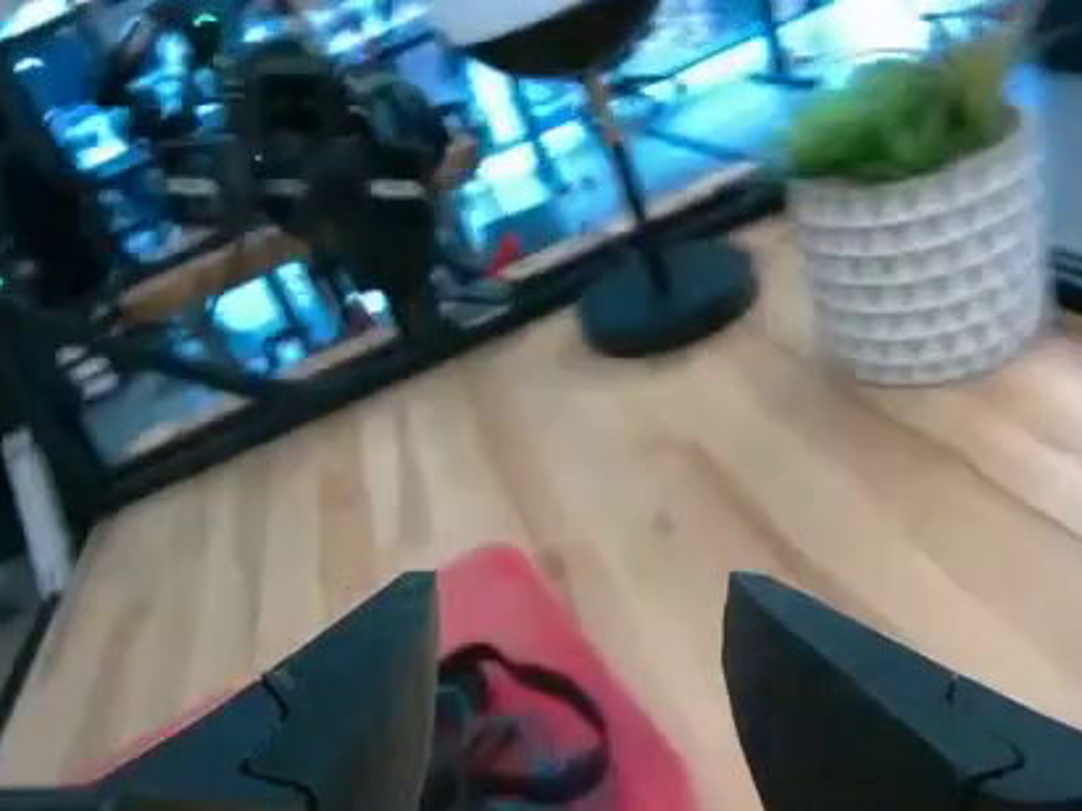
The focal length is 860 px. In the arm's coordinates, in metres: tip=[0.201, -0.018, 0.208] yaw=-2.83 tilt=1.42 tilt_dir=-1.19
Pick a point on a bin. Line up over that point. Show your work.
Bin: pixel (546, 738)
Going straight down, the gripper lands: below the image
Offset right in the image ≈ -0.089 m
Offset up in the image ≈ 0.188 m
Image right, in the arm's axes = (cos(yaw), sin(yaw)) = (cos(-2.83), sin(-2.83)) = (-0.952, -0.307)
Image up, in the arm's axes = (-sin(yaw), cos(yaw)) = (0.307, -0.952)
Move = offset right × image right + offset up × image up = -0.089 × (-0.952, -0.307) + 0.188 × (0.307, -0.952) = (0.142, -0.152) m
Goal = tip + move = (0.201, -0.018) + (0.142, -0.152) = (0.343, -0.170) m
Distance to move = √(0.142² + (-0.152)²) = 0.208 m
Lined up before moving (within 0.02 m)? 0.208 ≥ 0.02, so no
